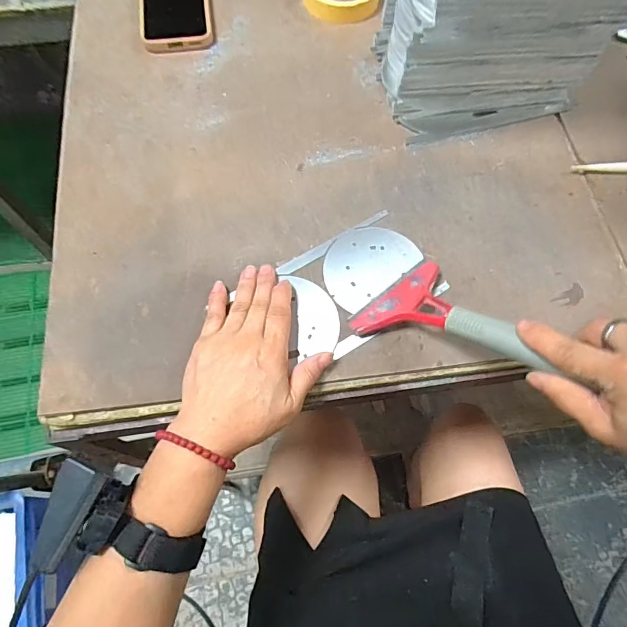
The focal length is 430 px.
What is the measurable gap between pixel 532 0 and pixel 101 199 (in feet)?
1.388

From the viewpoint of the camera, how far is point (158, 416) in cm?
36.2

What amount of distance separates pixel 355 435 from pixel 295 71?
0.454 m

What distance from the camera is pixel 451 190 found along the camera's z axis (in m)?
0.448

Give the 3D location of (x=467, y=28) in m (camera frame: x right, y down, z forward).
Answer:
(0.136, -0.247, 0.394)

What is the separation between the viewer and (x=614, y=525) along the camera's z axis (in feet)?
3.124

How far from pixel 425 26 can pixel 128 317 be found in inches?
14.25

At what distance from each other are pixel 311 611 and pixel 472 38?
57.1cm

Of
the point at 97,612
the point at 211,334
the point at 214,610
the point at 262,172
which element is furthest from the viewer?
the point at 214,610

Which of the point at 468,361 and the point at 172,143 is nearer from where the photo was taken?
the point at 468,361

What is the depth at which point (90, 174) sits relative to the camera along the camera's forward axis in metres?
0.455

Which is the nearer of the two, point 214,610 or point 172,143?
point 172,143

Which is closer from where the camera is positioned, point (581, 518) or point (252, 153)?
point (252, 153)

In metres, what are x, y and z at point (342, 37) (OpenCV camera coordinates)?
(0.036, -0.322, 0.540)

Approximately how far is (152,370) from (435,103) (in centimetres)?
38.1

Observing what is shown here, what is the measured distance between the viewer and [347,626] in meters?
0.404

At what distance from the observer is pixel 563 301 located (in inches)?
15.32

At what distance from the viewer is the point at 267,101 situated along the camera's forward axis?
49.6 centimetres

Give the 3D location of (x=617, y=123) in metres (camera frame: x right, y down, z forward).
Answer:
(0.340, -0.210, 0.483)

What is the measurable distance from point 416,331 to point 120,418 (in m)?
0.260

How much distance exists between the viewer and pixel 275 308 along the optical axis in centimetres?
36.0

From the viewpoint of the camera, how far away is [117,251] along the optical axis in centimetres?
41.4

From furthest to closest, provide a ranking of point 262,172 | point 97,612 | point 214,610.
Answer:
1. point 214,610
2. point 262,172
3. point 97,612
